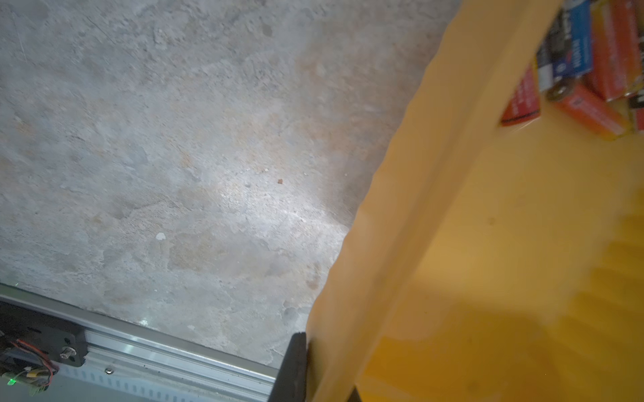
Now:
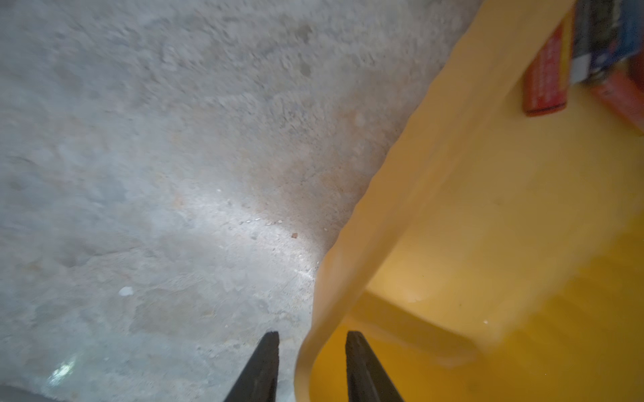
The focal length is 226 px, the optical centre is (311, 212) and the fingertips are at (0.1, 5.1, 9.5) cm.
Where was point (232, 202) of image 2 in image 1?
[226, 156]
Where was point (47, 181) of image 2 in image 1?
[93, 152]
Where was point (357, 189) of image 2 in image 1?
[327, 135]
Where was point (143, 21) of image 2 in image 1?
[136, 11]
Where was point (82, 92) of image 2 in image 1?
[104, 78]
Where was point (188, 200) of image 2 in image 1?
[192, 158]
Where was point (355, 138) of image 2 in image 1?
[319, 87]
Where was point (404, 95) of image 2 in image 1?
[357, 40]
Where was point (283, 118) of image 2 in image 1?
[255, 77]
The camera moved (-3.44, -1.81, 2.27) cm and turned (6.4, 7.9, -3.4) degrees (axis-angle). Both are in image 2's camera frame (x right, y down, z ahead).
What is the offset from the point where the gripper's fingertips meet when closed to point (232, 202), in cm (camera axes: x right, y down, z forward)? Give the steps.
Match in image 1: (226, 156)
Lens distortion: small
Corrected for the turn = (226, 156) rotated by (-6.4, -7.9, 3.4) degrees = (194, 174)
Shift in x = 194 − 232 = -38 px
Pixels from centre = 194 − 311 = -117 px
Depth = (focal length × move right − pixels from centre × move ahead) / shift = (226 × (-3.44) − (-117) × 2.27) / (-38) = (-777.44 − (-265.59)) / (-38) = -511.85 / (-38) = 13.5 cm
Right of the camera = (x − centre x) × depth / focal length = (232 − 311) × 13.5 / 226 = -4.7 cm
Down from the camera = (y − centre y) × depth / focal length = (202 − 212) × 13.5 / 226 = -0.6 cm
Offset = (right, down, depth) − fingertips = (-4.7, -0.6, 13.5) − (0.1, 5.1, 9.5) = (-4.8, -5.7, 4.0) cm
If I closed now, would that point be between the fingertips? no
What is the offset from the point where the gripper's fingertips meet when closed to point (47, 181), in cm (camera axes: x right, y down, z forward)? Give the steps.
Match in image 1: (93, 152)
Lens distortion: small, but non-square pixels can throw off triangulation
Depth by eye ≈ 12.6 cm
Right of the camera = (x − centre x) × depth / focal length = (47 − 311) × 12.6 / 226 = -14.7 cm
Down from the camera = (y − centre y) × depth / focal length = (181 − 212) × 12.6 / 226 = -1.7 cm
Offset = (right, down, depth) − fingertips = (-14.7, -1.7, 12.6) − (0.1, 5.1, 9.5) = (-14.8, -6.8, 3.1) cm
If I closed now, would that point be between the fingertips? no
